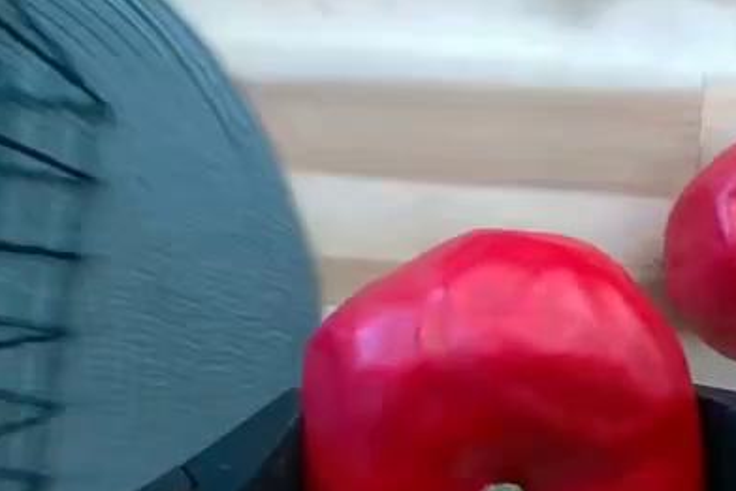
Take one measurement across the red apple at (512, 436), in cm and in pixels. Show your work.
Physical size ~ 5.6 cm
Edge pixels: (305, 436), (701, 436)
Size in the image = 701 - 305 = 396 px
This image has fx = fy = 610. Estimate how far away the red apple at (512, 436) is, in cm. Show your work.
Distance from the camera = focal length * physical size / size in the image = 610 * 5.6 / 396 = 8.6 cm
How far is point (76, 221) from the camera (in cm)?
21.2
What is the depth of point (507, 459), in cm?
7.9
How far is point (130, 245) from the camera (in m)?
0.211
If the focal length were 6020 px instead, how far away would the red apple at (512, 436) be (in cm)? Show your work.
Distance from the camera = focal length * physical size / size in the image = 6020 * 5.6 / 396 = 85.1 cm
